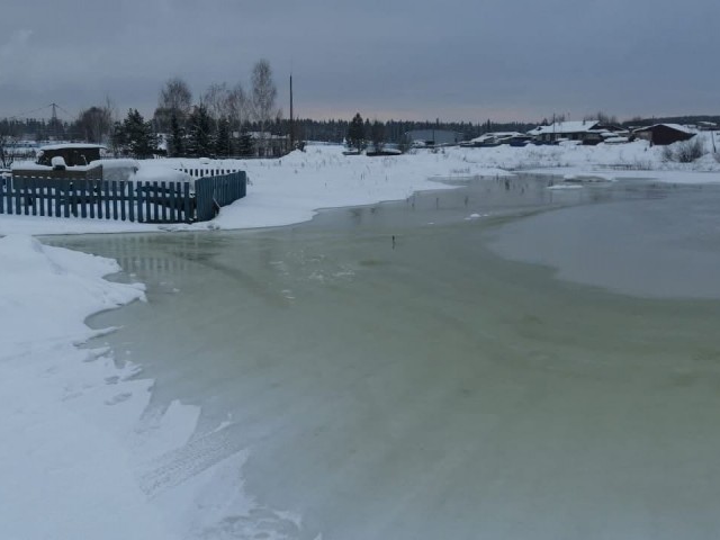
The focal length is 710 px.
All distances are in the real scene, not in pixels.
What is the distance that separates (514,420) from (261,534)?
2.53 metres

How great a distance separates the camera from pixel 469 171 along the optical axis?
1999 inches

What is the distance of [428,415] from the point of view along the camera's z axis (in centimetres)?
582

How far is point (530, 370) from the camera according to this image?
703 centimetres

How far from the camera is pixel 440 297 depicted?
33.2ft

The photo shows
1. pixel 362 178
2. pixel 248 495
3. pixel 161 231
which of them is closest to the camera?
pixel 248 495

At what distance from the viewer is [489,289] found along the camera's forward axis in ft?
35.1

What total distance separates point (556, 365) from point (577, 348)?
729mm

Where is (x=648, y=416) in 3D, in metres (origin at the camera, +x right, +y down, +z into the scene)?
(2.38, 1.21, 5.93)

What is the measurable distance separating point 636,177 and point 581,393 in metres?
41.6

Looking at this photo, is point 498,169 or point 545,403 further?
point 498,169

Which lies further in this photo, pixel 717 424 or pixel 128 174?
pixel 128 174

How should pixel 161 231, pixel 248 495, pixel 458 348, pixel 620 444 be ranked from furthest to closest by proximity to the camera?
pixel 161 231, pixel 458 348, pixel 620 444, pixel 248 495

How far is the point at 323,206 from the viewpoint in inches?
934

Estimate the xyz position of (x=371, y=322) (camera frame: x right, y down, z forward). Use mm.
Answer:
(144, 647, 8748)

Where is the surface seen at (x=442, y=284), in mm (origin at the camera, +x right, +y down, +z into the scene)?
(1285, 219, 11070)

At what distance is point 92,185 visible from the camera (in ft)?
60.2

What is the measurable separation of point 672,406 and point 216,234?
491 inches

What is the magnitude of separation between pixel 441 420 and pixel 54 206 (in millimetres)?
15666

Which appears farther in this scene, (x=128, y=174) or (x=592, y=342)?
(x=128, y=174)

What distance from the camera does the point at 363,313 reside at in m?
9.18

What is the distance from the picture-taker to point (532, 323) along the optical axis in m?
8.81

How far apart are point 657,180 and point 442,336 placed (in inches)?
1445
